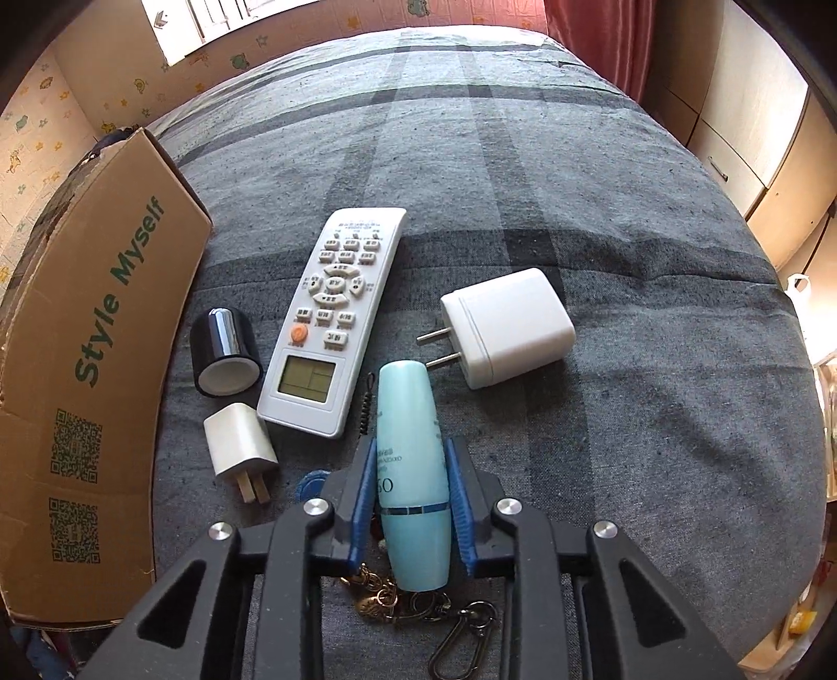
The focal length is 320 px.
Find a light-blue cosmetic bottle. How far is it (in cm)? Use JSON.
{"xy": [413, 471], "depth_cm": 10.5}
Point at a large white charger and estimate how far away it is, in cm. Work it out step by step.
Location: (508, 324)
Edges: (477, 284), (512, 377)
Apparent size = √((512 - 477)² + (377 - 284)²) = 99 px
Physical size ≈ 4.3 cm
Depth = focal length · physical size / apparent size = 320 · 4.3 / 99 = 13.9 cm
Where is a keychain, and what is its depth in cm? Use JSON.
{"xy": [397, 601], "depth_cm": 10.6}
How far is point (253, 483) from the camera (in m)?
0.129
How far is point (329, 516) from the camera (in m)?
0.077
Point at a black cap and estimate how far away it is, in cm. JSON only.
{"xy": [224, 346], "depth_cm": 13.4}
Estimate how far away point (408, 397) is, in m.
0.118
